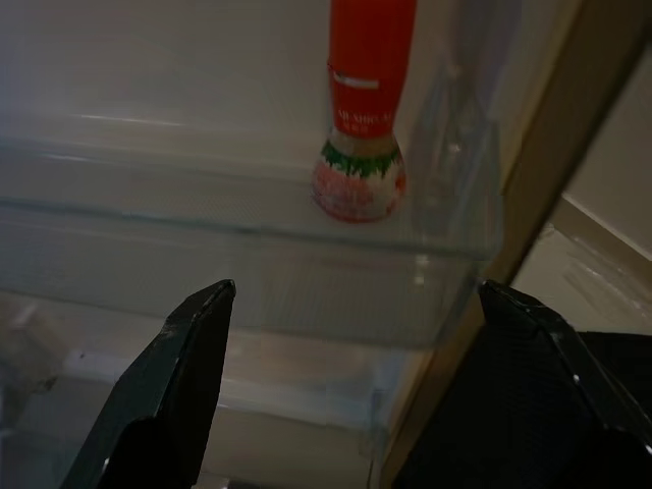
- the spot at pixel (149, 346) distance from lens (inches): 3
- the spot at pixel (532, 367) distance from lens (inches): 3
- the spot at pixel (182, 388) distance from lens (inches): 3
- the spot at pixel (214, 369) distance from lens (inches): 4
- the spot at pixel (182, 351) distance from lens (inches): 3
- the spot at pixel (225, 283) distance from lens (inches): 4
